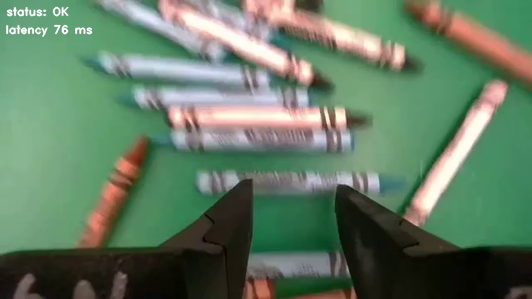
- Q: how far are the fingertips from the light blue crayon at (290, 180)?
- about 1.7 cm
